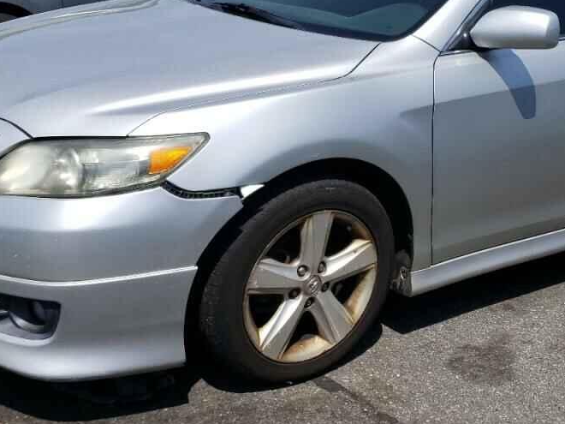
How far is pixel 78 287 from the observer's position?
2737 mm

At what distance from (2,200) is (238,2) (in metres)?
1.53

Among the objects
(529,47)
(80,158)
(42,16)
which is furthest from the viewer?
(42,16)

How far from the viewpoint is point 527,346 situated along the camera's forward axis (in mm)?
3633

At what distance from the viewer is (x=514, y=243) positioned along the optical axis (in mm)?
3729

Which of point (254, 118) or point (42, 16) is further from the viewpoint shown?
point (42, 16)

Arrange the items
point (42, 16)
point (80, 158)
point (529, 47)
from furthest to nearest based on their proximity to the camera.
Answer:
point (42, 16)
point (529, 47)
point (80, 158)

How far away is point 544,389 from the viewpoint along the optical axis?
10.9 ft

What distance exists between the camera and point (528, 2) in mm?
3606

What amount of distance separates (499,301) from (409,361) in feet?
2.41

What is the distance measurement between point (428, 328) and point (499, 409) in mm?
625

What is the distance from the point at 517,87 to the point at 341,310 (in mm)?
1062

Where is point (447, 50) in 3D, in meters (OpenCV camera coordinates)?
(0.59, -0.58, 3.35)

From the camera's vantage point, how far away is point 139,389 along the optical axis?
3172 mm

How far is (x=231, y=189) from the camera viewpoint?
286cm

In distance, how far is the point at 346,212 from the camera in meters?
3.16

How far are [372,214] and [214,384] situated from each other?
79 centimetres

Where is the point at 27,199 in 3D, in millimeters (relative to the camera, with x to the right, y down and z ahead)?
(-718, -38, 2747)

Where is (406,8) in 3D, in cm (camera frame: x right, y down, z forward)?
(46, -76, 350)

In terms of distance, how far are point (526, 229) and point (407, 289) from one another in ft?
2.03

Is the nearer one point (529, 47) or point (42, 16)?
point (529, 47)

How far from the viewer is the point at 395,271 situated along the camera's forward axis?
11.4ft

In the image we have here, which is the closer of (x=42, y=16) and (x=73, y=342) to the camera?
(x=73, y=342)
